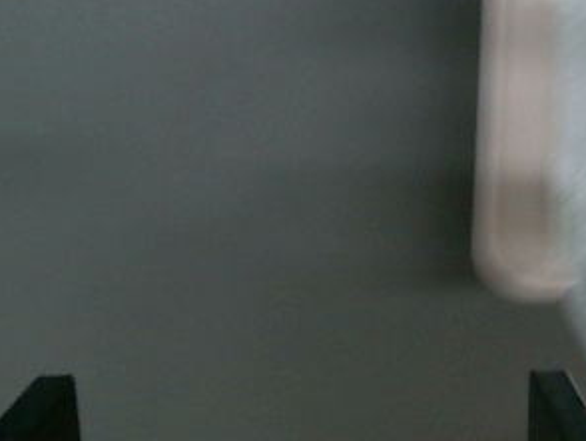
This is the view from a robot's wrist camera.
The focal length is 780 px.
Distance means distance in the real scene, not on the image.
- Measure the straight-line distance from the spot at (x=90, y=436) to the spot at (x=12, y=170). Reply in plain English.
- Roughly 16.4 cm.
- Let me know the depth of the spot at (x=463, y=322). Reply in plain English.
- I'd estimate 42.5 cm.
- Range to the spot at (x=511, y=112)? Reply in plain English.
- 36.8 cm from the camera.
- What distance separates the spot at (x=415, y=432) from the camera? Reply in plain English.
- The spot at (x=415, y=432) sits about 45.8 cm away.
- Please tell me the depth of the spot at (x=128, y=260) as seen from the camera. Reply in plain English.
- Roughly 41.5 cm.
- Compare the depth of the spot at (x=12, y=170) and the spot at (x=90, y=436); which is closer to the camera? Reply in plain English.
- Pretty sure it's the spot at (x=12, y=170).
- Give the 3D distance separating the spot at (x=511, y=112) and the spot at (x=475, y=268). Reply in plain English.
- That's roughly 8.8 cm.
